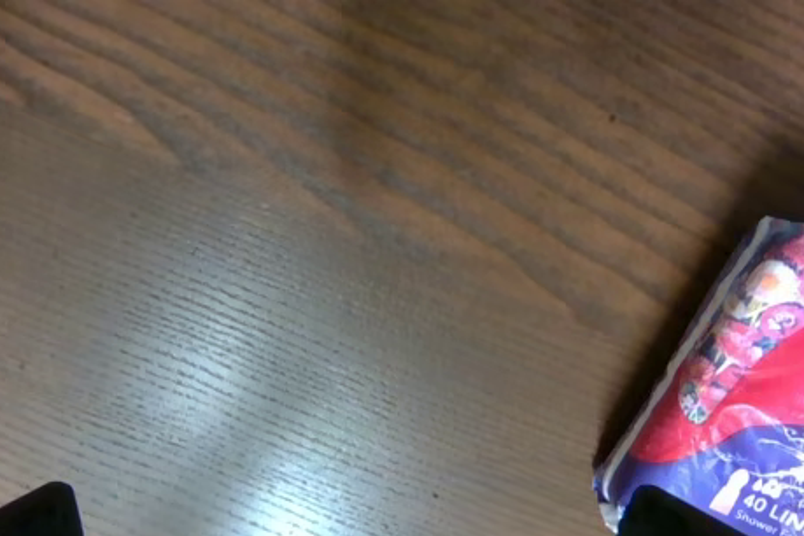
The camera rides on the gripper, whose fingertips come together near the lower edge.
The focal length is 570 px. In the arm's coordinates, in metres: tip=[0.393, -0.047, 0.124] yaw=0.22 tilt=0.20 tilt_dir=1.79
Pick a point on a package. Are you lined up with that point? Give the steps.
Package: pixel (764, 437)
Where the gripper would land: (341, 318)
Error right in the picture ≈ 0.131 m
Error up in the picture ≈ -0.023 m
Picture right, in the arm's axes = (cos(yaw), sin(yaw)) = (cos(0.22), sin(0.22)) = (0.976, 0.218)
Picture up, in the arm's axes = (-sin(yaw), cos(yaw)) = (-0.218, 0.976)
Move = error right × picture right + error up × picture up = 0.131 × (0.976, 0.218) + (-0.023) × (-0.218, 0.976) = (0.133, 0.006) m
New position = tip + move = (0.393, -0.047) + (0.133, 0.006) = (0.526, -0.041) m
Length of the move = √(0.133² + 0.006²) = 0.133 m
Lined up (within 0.02 m)? 0.133 ≥ 0.02, so no
